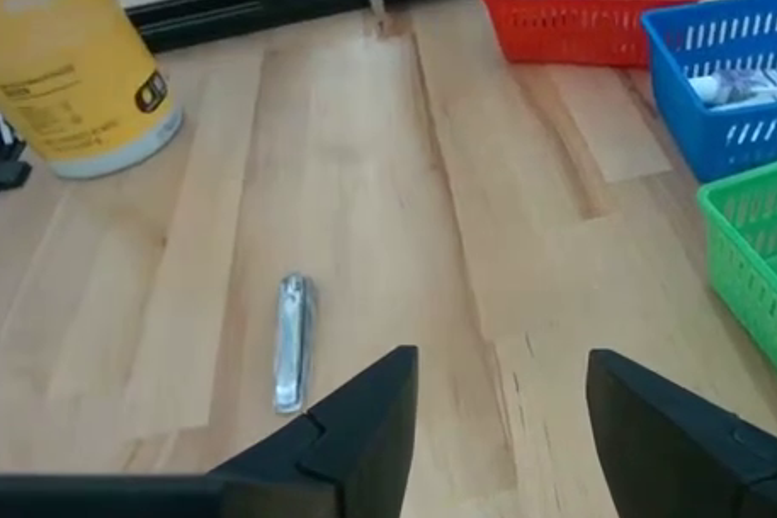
### What's the fingertip-to-target distance if the target is the yellow bin near <29, 24>? No need to be exact.
39 cm

### What's the fingertip-to-target distance if the target is the small silvery tube near <298, 287>? No need to be exact.
21 cm

